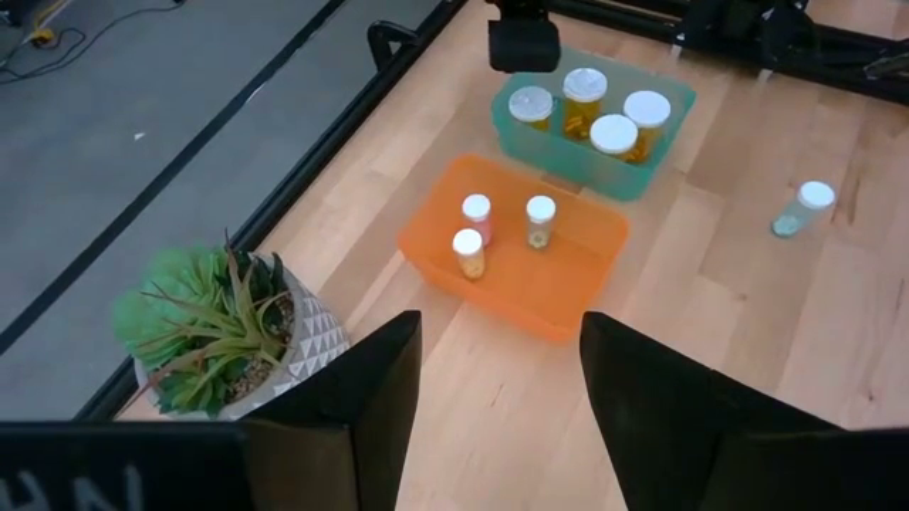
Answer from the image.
distance from fingertips to the orange bin at (537, 286): 36.2cm
the round white cap at (648, 107) side relative to gripper (left/right): right
the small white-capped medicine bottle at (815, 198) L-R distance from jaws: 30.8cm right
the round white cap at (648, 107) depth estimate: 46.7cm
forward fingertip travel left to the small white-capped medicine bottle at (815, 198): 30.5cm
